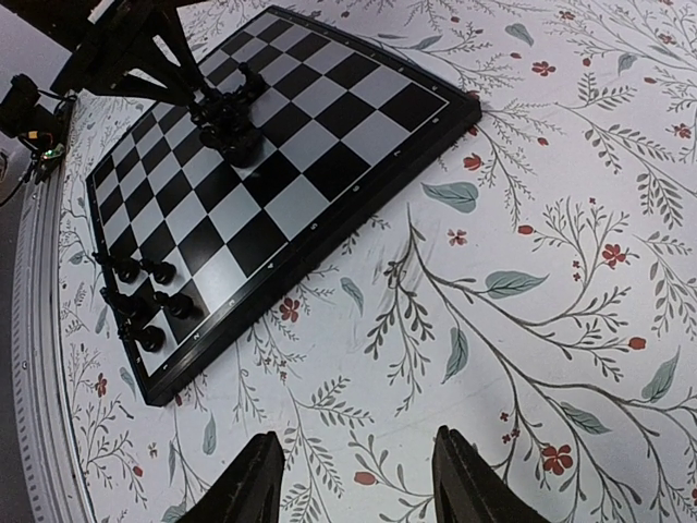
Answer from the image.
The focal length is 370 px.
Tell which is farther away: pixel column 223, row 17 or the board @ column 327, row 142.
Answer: Pixel column 223, row 17
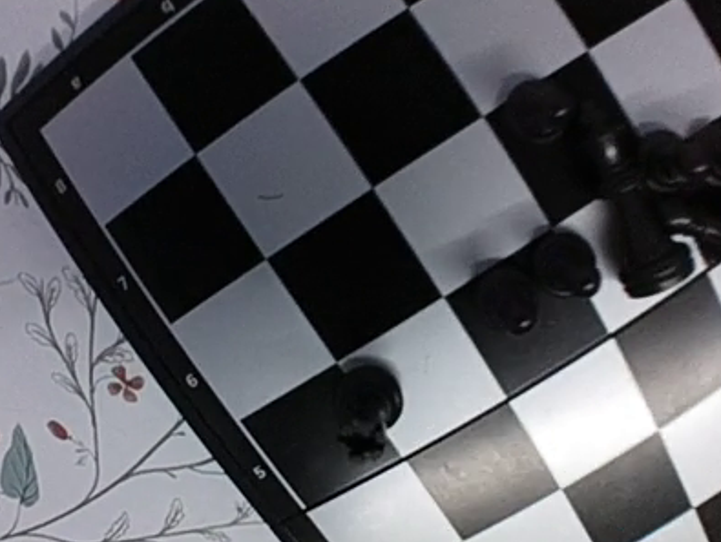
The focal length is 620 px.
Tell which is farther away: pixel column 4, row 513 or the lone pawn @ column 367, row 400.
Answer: Pixel column 4, row 513
